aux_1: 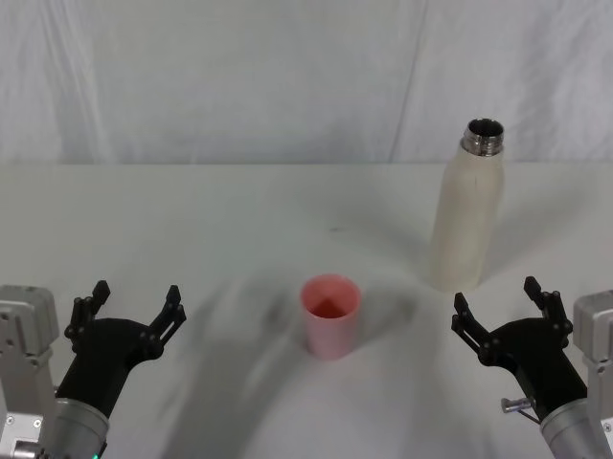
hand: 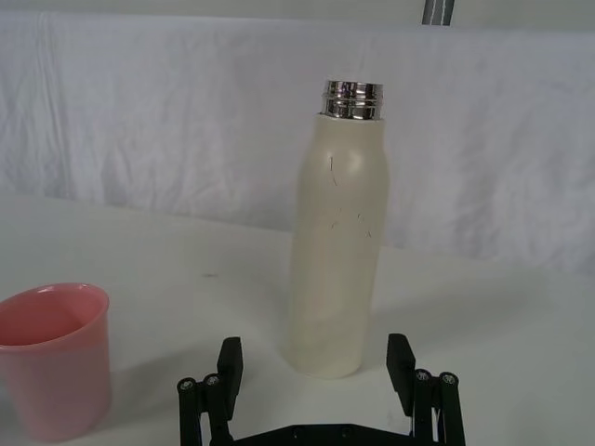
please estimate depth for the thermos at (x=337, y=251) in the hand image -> approx. 26.1 cm
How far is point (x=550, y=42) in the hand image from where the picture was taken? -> approx. 47.3 cm
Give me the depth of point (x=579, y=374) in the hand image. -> approx. 32.1 cm
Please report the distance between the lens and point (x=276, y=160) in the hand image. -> approx. 59.9 cm
